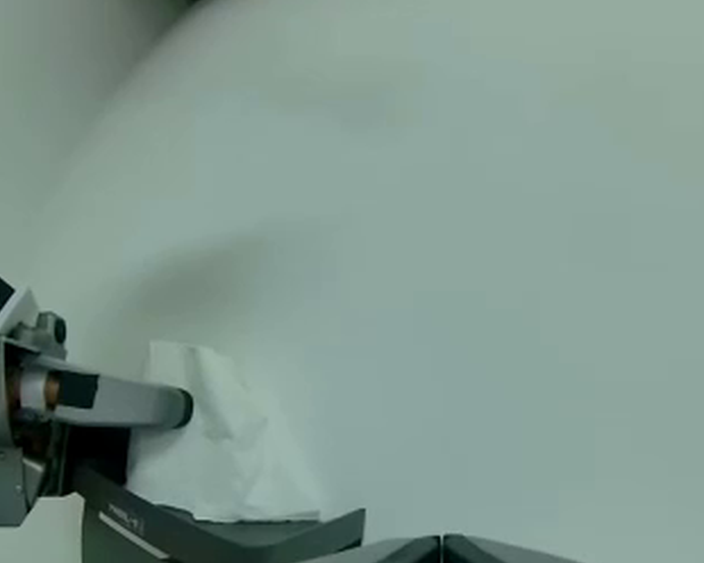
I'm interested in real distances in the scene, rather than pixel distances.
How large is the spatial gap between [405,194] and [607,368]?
0.22 m

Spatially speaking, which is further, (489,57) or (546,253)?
(489,57)

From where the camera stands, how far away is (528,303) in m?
0.22

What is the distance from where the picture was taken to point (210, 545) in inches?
5.24

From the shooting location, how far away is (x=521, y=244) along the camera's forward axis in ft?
0.79

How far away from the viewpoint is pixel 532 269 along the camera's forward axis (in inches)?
9.04

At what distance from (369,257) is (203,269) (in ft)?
0.61

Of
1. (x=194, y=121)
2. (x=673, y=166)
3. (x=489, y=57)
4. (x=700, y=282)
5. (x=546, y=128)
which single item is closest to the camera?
(x=700, y=282)

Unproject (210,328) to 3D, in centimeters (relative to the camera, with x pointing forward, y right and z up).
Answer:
(33.7, -13.8, -4.0)

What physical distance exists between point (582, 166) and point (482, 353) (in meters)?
0.18

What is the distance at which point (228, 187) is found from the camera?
41.2 centimetres

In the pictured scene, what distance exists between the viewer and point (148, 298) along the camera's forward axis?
0.39m

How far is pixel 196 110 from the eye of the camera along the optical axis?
1.789ft

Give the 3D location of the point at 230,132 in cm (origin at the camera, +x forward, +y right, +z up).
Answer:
(46.6, -16.2, 19.7)

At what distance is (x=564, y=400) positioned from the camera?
18.1 centimetres

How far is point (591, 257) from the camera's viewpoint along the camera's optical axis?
21.3cm

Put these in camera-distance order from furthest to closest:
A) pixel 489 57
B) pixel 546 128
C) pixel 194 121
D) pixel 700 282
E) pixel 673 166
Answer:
pixel 194 121, pixel 489 57, pixel 546 128, pixel 673 166, pixel 700 282

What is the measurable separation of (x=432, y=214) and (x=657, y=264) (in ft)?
0.59

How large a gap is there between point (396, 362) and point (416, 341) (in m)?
0.02

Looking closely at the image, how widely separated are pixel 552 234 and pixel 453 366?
127 millimetres

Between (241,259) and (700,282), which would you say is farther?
(241,259)

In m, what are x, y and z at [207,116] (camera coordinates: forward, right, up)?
(0.517, -0.217, 0.246)

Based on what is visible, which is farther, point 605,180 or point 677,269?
point 605,180
